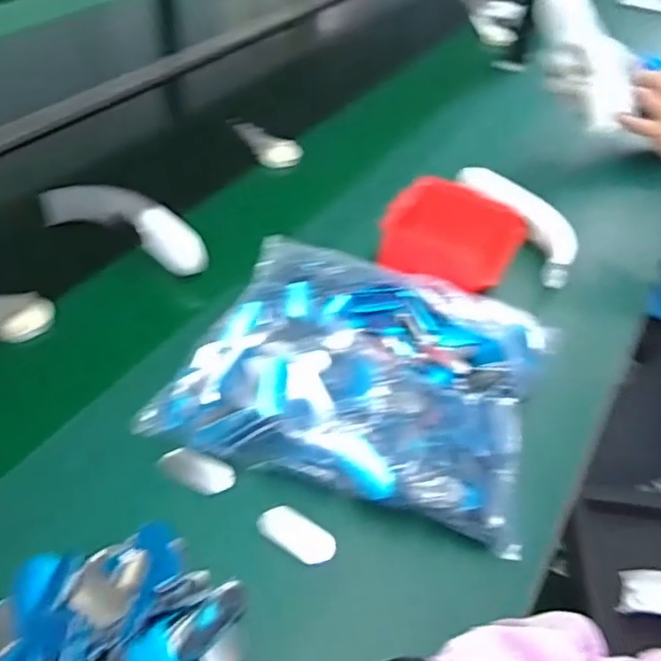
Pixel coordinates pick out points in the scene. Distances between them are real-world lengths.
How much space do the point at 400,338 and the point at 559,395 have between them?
0.16 metres

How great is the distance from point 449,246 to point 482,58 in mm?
677

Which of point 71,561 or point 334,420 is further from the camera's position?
point 334,420

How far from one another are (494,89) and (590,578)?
830mm

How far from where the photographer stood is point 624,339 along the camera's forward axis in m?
0.65

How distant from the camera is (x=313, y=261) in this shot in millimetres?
653

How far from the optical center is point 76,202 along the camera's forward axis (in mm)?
688

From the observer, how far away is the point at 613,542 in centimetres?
64.2

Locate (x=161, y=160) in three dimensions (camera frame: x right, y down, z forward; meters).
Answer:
(-0.505, -0.508, 1.886)

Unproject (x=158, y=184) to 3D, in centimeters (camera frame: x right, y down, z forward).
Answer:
(-52.4, -44.4, 191.8)

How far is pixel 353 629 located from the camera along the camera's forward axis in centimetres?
46.0

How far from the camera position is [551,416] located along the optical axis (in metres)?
0.56

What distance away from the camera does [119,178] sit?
187.5cm

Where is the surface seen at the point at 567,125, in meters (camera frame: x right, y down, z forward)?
(0.385, -0.333, 1.023)

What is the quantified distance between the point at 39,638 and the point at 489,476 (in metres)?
0.34

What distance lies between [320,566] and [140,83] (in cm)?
90.4

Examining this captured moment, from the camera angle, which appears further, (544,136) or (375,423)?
(544,136)

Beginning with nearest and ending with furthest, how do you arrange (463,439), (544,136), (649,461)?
(463,439) → (649,461) → (544,136)

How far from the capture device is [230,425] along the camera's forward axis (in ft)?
1.69

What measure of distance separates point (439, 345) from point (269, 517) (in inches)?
10.00

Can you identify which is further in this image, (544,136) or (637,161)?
(544,136)

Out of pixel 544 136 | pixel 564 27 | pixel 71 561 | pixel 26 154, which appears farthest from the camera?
pixel 26 154

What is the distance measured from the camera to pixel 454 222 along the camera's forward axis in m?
0.70
